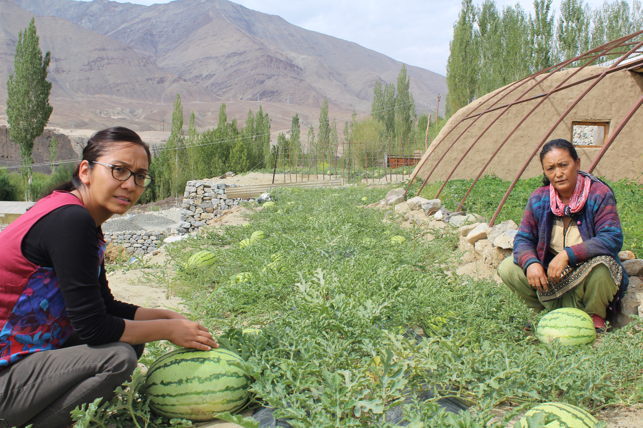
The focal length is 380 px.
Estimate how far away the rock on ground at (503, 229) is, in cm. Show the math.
Endpoints: (487, 238), (515, 222)
True span ≈ 38.2 cm
Span in the image = √((515 − 487)² + (238 − 222)²) = 32 px
Distance from the camera = focal length × true span / span in the image = 380 × 38.2 / 32 = 453.6 cm
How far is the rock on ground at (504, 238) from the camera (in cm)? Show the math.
Endpoints: (493, 245), (517, 230)
True span ≈ 29.9 cm
Span in the image = √((517 − 493)² + (245 − 230)²) = 28 px
Distance from the camera = focal length × true span / span in the image = 380 × 29.9 / 28 = 405.8 cm
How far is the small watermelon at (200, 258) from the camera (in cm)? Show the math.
Endpoints: (187, 263), (216, 256)
True span ≈ 38.6 cm
Span in the image = √((216 − 187)² + (263 − 256)²) = 30 px
Distance from the camera = focal length × true span / span in the image = 380 × 38.6 / 30 = 488.9 cm
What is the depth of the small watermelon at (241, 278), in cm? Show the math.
Endpoints: (229, 278), (252, 276)
True span ≈ 23.0 cm
Span in the image = √((252 − 229)² + (278 − 276)²) = 23 px
Distance from the camera = focal length × true span / span in the image = 380 × 23.0 / 23 = 380.0 cm
